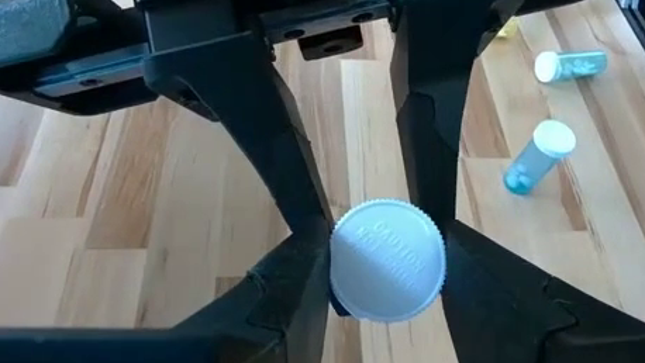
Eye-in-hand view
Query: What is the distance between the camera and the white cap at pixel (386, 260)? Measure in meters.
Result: 0.096
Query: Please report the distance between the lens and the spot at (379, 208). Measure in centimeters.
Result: 9.9
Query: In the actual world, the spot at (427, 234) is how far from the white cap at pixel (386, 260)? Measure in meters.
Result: 0.010
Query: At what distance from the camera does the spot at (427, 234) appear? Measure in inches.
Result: 3.8
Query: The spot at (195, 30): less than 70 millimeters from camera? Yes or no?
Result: no
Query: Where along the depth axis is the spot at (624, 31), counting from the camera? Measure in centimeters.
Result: 44.8
